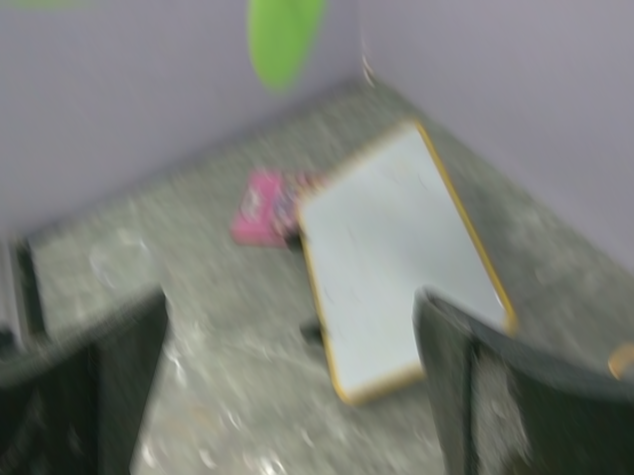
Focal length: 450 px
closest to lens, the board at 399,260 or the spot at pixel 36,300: board at 399,260
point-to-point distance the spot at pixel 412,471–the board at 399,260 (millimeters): 225
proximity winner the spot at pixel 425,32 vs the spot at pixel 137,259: spot at pixel 137,259
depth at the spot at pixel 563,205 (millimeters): 616
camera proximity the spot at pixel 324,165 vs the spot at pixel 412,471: spot at pixel 412,471
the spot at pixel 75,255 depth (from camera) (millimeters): 716
